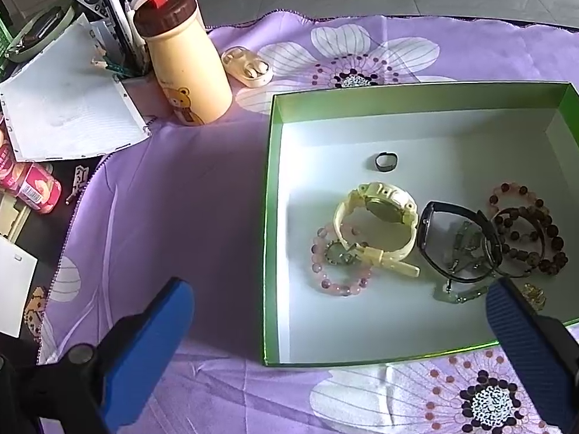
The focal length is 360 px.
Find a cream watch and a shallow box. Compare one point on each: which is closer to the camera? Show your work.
Cream watch: pixel (385, 200), depth ≈ 26.5 cm
Shallow box: pixel (460, 140), depth ≈ 33.6 cm
Comparison: 26.5 < 33.6
Answer: cream watch
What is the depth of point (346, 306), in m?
0.259
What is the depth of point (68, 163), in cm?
36.0
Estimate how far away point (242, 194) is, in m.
0.320
